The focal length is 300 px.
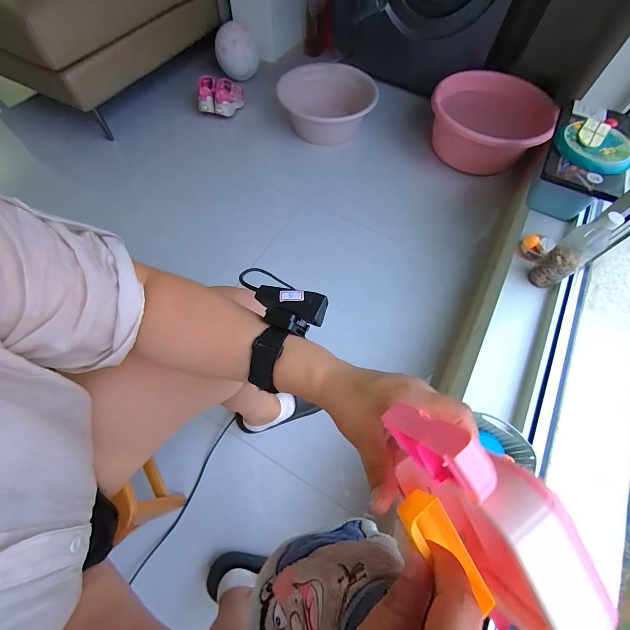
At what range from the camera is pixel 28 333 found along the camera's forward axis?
21.6 cm

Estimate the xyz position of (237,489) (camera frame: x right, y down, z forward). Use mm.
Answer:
(-193, 433, 750)

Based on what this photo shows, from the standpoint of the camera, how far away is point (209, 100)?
1.236 m

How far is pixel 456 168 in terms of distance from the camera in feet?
4.096

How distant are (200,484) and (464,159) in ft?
4.709

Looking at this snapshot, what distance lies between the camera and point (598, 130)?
81.8cm

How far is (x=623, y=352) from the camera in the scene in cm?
77.3

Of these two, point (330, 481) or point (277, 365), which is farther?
point (330, 481)

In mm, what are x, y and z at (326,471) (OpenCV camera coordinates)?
(29, 393, 756)

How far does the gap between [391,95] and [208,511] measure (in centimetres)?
164.7

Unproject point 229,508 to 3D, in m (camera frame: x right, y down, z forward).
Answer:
(-0.208, 0.469, 0.730)

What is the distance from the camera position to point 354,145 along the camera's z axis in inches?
50.21

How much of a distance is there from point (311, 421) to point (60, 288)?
2.198ft

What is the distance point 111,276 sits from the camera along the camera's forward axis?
0.260 m

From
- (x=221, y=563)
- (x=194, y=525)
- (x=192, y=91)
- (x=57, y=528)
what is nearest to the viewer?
(x=57, y=528)

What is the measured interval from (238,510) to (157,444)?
405mm

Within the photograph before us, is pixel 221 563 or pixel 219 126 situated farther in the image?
pixel 219 126

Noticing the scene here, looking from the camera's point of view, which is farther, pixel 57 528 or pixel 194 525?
pixel 194 525

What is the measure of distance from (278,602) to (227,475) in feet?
1.964

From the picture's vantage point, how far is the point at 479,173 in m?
1.248

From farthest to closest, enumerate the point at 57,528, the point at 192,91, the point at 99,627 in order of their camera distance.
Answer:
the point at 192,91 > the point at 99,627 > the point at 57,528

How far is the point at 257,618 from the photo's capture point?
22.9 cm

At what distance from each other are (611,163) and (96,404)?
1.219 m
